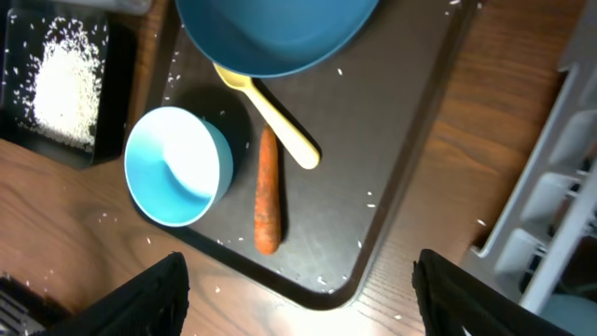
To line the light blue cup located at (x=177, y=152) up with the gripper, the robot's other arm would have to move it in this image to the right.
To align with the gripper, the black tray located at (x=364, y=110) must be shifted in the image frame to the left.
